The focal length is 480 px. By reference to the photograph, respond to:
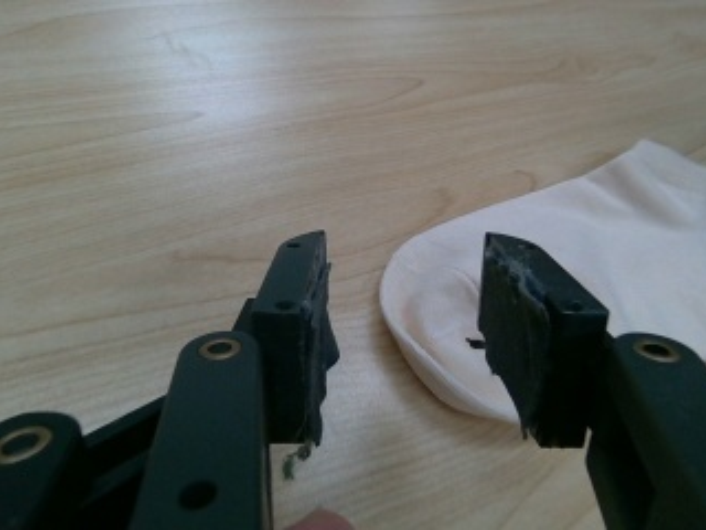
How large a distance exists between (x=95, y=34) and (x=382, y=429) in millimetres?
180

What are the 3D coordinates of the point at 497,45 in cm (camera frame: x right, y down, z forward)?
(7.5, -11.3, 24.5)

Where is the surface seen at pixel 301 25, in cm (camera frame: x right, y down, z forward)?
(-2.4, -10.9, 21.7)

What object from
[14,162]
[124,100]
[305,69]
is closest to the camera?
[14,162]

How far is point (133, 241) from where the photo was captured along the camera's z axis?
140mm

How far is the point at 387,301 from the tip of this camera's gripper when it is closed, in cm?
3.0

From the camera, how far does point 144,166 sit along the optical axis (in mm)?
155

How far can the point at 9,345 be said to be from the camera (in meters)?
0.117

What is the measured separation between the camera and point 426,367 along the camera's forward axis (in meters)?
0.133

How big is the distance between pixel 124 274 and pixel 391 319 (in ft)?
0.250

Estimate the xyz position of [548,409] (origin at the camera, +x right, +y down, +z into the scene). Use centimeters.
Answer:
(3.2, 2.4, 7.8)

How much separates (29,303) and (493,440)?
0.420 feet

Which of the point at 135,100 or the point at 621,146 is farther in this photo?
the point at 621,146

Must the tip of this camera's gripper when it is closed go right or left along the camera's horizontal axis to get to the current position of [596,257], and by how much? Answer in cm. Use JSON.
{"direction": "right", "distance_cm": 7.8}

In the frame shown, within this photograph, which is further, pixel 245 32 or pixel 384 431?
pixel 245 32

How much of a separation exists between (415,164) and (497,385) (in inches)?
3.62

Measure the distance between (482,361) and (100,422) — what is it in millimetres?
96

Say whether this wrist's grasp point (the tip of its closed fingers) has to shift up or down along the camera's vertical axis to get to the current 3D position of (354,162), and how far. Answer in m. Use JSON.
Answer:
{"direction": "up", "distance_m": 0.045}

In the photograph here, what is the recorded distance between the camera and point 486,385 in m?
0.124

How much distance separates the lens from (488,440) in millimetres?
130

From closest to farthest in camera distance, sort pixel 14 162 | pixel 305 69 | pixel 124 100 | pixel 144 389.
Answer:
1. pixel 144 389
2. pixel 14 162
3. pixel 124 100
4. pixel 305 69

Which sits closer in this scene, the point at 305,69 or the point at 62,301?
the point at 62,301

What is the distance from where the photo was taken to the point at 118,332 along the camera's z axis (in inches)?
4.91

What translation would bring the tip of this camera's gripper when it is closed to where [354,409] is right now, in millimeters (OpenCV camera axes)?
(-10, 31, 13)

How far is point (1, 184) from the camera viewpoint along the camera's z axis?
0.141 m

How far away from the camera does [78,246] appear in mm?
135

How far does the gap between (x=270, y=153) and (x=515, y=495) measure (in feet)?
0.430
